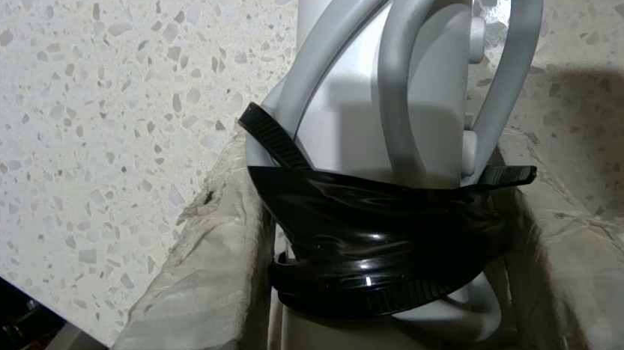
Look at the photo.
Euclidean distance the surface at (28, 150) to the surface at (607, 185) - 6.6 inches
the surface at (568, 170) camera distance - 4.7 inches
the surface at (135, 94) → the surface at (568, 170) length - 4.8 inches
camera distance the surface at (28, 150) minus the surface at (546, 120) - 1.3 inches
